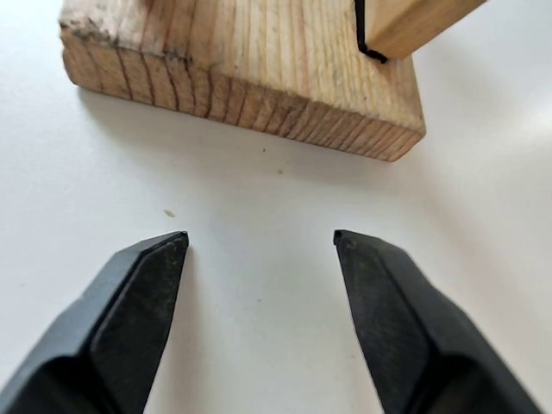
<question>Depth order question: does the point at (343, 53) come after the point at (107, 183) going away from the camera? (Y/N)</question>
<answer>Y</answer>
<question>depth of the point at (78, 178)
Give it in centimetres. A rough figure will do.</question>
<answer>9 cm</answer>
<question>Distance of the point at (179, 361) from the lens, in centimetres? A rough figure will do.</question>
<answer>9 cm</answer>
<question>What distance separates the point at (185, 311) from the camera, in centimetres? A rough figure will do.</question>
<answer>9 cm</answer>
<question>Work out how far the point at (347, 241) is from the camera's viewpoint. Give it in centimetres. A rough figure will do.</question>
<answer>9 cm</answer>
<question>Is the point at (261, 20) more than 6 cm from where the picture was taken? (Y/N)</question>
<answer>Y</answer>
